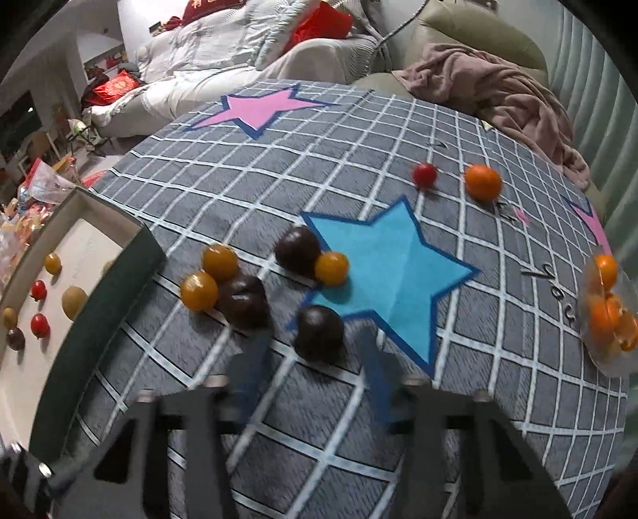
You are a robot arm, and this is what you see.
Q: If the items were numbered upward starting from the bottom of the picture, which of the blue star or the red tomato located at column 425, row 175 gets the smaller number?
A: the blue star
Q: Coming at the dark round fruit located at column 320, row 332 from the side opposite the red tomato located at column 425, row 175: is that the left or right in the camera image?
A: left
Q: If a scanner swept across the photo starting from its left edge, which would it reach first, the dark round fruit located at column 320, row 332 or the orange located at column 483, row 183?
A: the dark round fruit
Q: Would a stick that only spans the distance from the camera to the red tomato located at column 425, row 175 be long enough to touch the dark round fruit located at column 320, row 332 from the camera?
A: yes
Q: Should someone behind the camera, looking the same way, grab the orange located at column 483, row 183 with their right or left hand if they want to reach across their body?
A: left
